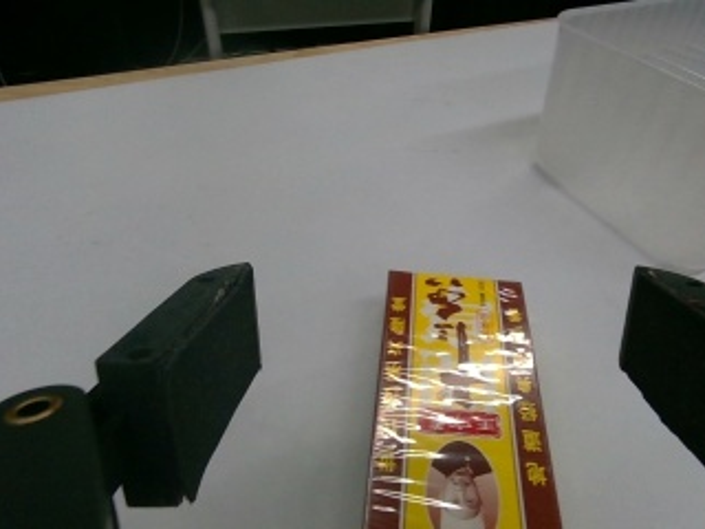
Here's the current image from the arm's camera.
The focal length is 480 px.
I want to know how far pixel (192, 78) is from the camera. (Unit: millimeters) Return JSON. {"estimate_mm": 394}
Let me know the depth of pixel (91, 124). (Unit: millimeters) Return JSON. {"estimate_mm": 340}
Guess how far pixel (278, 481) is from the lens. (Unit: millimeters) Return JSON. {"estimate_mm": 172}
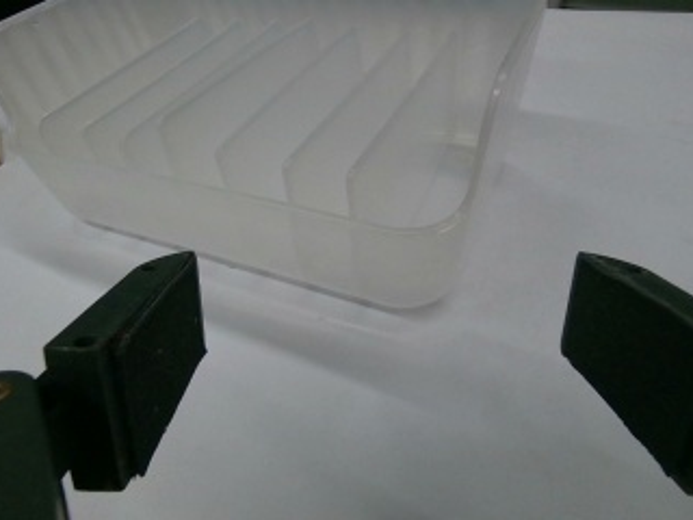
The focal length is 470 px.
I want to know how far pixel (384, 367) is from the camera. (Unit: millimeters) Return JSON. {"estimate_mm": 174}
Let me know the depth of pixel (243, 31). (Unit: millimeters) Return JSON. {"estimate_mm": 269}
Guess how far pixel (442, 63) is from the lens. (Unit: millimeters) Return JSON. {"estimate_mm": 211}
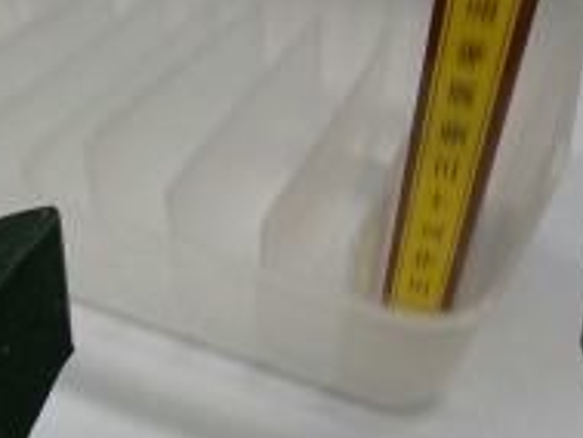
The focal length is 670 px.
I want to know how far pixel (75, 103) is from the camera. (Unit: millimeters) Return JSON. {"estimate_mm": 241}
Let me know the depth of pixel (384, 20). (Unit: millimeters) Return JSON. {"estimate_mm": 263}
Guess how far pixel (103, 331) is from the lens. (Unit: millimeters) Return JSON. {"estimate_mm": 225}
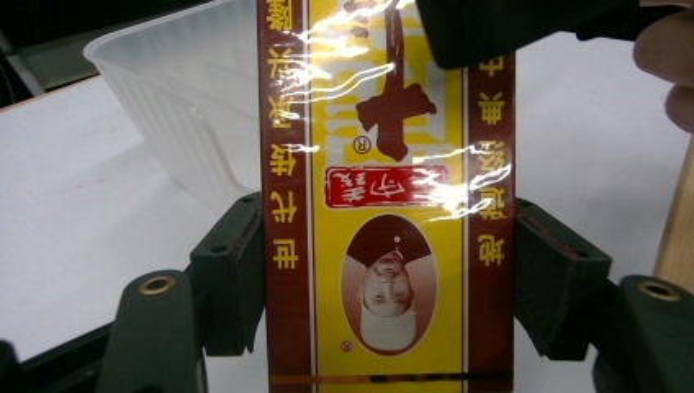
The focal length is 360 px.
I want to know how far pixel (565, 318) is from the camera. (Unit: millimeters) Return JSON. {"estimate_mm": 62}
Let me know the depth of pixel (593, 71). (Unit: millimeters) Return JSON. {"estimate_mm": 350}
Guess how far pixel (614, 84) is from the lens. (Unit: millimeters) Return JSON. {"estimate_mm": 331}
